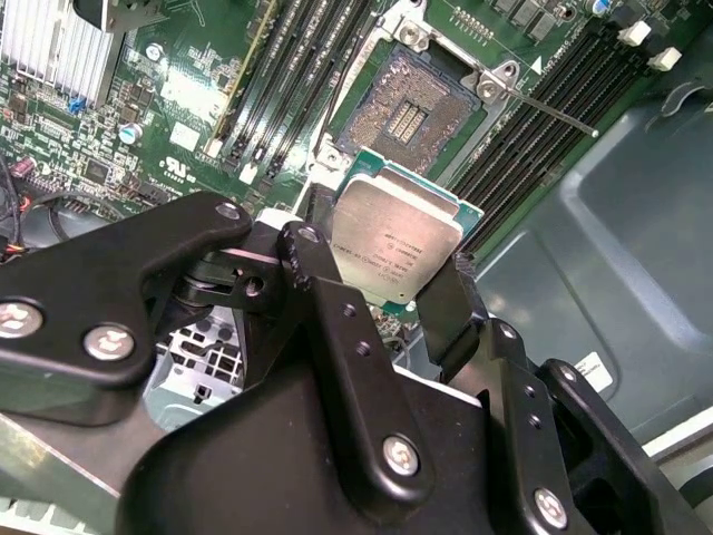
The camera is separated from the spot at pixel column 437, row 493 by 6.9 cm.
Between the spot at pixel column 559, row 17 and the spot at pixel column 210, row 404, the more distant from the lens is the spot at pixel column 210, row 404.
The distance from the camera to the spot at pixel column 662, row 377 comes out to 14.9 cm.
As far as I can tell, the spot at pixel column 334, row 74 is 21.2 cm from the camera.
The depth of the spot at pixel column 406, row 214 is 13.9 cm.
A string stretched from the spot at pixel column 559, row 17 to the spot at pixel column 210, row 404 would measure 25.4 cm.
